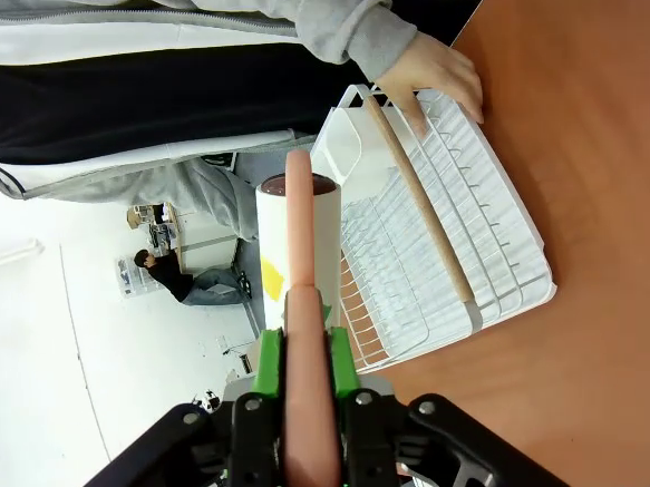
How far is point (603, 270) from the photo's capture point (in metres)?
0.356

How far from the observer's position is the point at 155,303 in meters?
5.321

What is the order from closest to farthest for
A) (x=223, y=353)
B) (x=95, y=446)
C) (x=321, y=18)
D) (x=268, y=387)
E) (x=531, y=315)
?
(x=268, y=387) → (x=321, y=18) → (x=531, y=315) → (x=95, y=446) → (x=223, y=353)

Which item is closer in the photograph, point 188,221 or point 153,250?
point 188,221

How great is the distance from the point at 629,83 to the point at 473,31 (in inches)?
8.38

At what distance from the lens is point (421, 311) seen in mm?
672

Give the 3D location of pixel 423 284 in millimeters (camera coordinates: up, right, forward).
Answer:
(-68, 163, 658)

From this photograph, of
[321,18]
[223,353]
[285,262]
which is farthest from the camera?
[223,353]

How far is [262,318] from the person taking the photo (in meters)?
5.241

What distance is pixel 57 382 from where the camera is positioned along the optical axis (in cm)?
431.4

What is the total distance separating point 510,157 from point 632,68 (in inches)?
7.61

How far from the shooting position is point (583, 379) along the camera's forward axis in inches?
15.45

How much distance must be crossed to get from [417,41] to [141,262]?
5.667 metres

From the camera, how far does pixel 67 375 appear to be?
14.479 ft

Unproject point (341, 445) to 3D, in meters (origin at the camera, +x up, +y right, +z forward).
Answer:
(-0.057, 0.005, 0.104)

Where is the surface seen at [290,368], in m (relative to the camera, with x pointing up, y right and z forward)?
(-0.041, -0.011, 0.128)

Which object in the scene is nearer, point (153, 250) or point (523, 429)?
point (523, 429)

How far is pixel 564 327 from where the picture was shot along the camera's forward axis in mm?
414

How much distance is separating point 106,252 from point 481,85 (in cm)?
601.2

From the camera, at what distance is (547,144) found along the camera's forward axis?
390 mm

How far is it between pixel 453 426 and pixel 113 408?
5.567 m

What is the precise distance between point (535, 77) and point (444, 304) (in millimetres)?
366

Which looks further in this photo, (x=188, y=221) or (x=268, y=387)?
(x=188, y=221)
